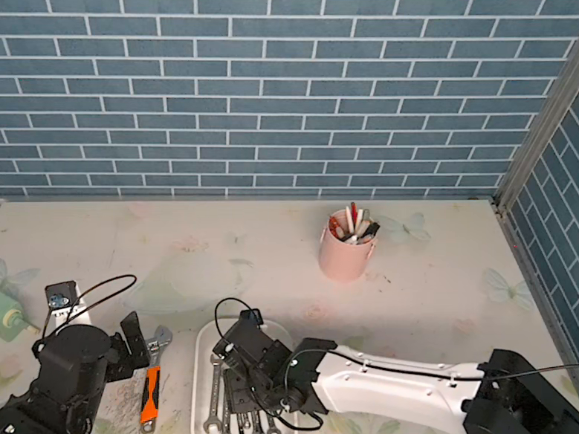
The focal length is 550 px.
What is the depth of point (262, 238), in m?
1.159
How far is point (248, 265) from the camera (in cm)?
111.9
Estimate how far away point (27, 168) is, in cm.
120.6
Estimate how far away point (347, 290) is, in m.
1.078
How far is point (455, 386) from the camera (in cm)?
51.0
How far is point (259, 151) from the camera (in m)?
1.171
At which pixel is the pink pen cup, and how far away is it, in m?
(343, 258), 1.036 m
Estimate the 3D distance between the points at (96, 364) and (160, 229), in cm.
64.1
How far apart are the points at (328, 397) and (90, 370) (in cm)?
26.2
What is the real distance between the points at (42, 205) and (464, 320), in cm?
91.1
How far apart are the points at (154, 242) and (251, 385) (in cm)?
48.1
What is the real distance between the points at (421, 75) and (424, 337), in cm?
49.1
